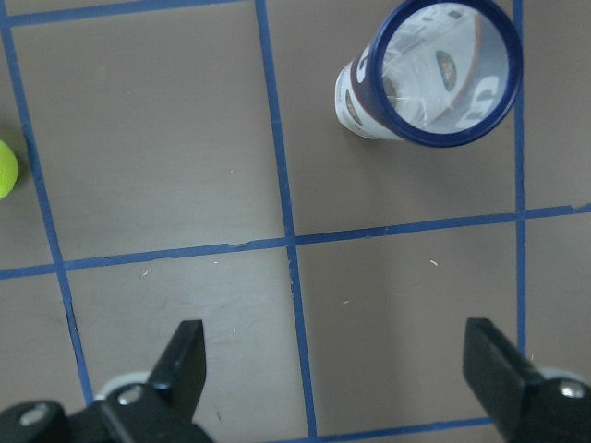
In camera coordinates, the spot at pixel (483, 121) has a depth of 0.211 meters.
The spot at pixel (29, 178) is at a depth of 0.425 meters.
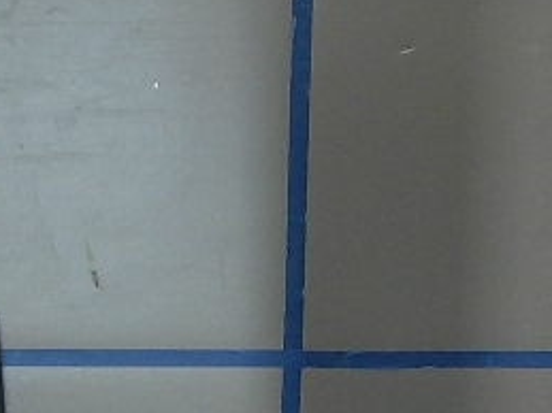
In camera coordinates, the spot at pixel (388, 284) has a depth of 0.522 meters.
The spot at pixel (9, 273) is at a depth of 0.510 meters.
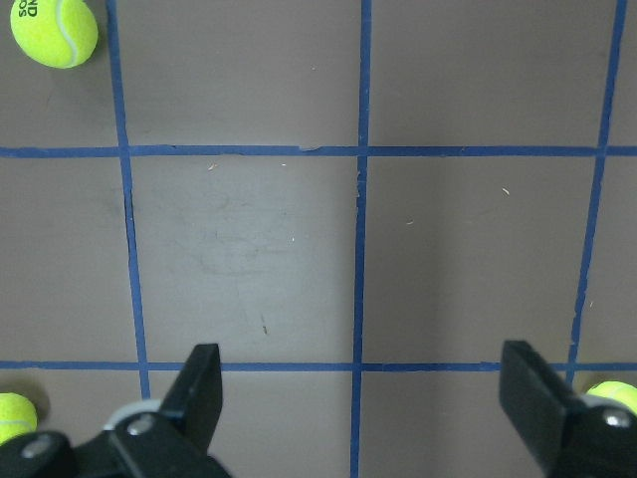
In camera coordinates, the spot at pixel (131, 383) has a depth of 0.525 meters.
The spot at pixel (0, 226) is at a depth of 0.483 meters.
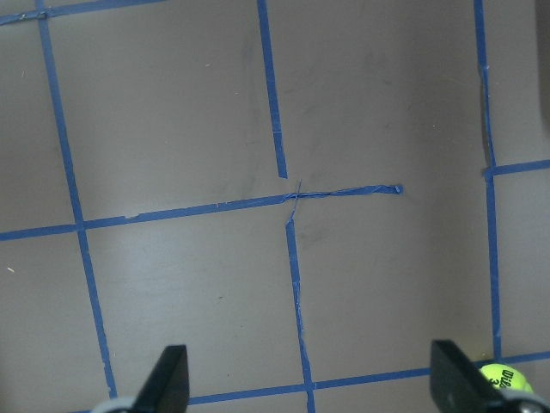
In camera coordinates, the spot at pixel (37, 101) has a depth of 0.447 meters.
The spot at pixel (238, 61) is at a depth of 0.442 meters.
